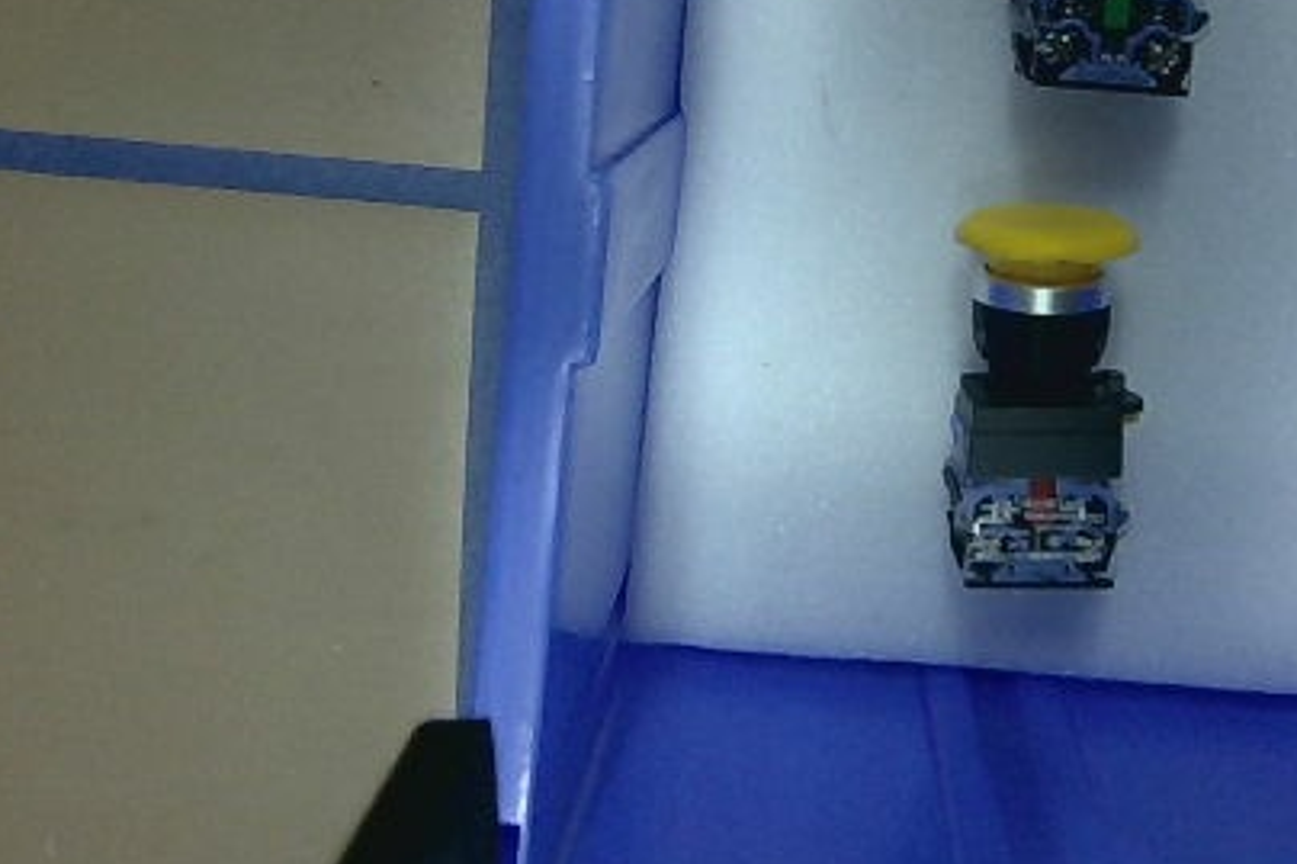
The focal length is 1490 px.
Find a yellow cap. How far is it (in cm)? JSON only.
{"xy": [1032, 242], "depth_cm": 29.8}
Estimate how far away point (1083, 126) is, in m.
0.33
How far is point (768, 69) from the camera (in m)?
0.33
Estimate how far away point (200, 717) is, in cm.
37.4
